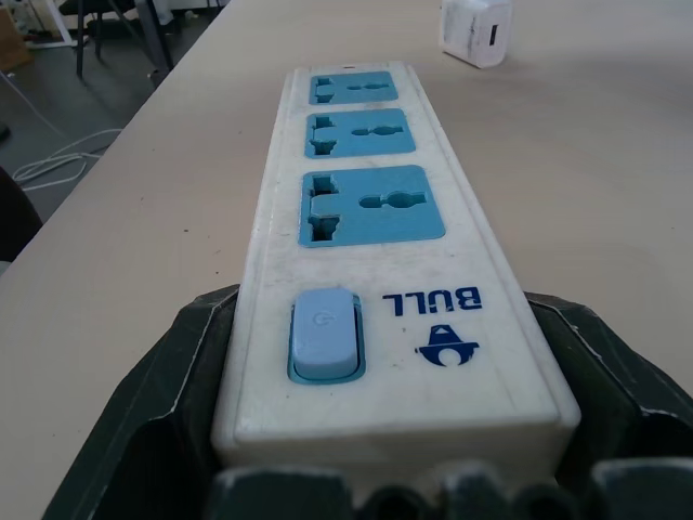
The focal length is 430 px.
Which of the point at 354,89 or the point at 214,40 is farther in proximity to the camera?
the point at 214,40

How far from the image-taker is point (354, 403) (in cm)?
6.4

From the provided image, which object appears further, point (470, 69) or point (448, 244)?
point (470, 69)

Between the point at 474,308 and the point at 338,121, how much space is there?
90 millimetres

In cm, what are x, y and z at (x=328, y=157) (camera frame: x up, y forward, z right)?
(3.0, 12.4, -0.4)

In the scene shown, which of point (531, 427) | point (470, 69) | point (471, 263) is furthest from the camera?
point (470, 69)

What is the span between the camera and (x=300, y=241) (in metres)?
0.094

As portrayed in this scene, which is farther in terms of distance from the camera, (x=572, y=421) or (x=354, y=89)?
(x=354, y=89)

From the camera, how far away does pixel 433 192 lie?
0.107m

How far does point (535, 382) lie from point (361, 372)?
27mm

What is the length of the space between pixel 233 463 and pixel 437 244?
56mm

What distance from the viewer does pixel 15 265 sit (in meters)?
0.168

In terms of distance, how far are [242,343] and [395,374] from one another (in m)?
0.026

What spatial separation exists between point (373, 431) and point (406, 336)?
0.017 metres

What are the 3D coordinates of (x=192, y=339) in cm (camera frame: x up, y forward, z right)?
(-1.3, 6.9, -2.4)

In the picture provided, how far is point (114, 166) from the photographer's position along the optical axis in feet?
0.744

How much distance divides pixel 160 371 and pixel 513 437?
0.053 metres

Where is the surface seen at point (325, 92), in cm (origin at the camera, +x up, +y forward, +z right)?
(6.4, 16.4, -0.6)

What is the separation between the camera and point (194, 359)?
6.5 cm

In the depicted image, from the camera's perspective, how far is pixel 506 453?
0.064 metres

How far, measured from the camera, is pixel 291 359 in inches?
2.73

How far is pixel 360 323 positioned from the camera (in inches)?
2.91

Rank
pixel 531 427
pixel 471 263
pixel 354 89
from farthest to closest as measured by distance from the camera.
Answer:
pixel 354 89 > pixel 471 263 > pixel 531 427
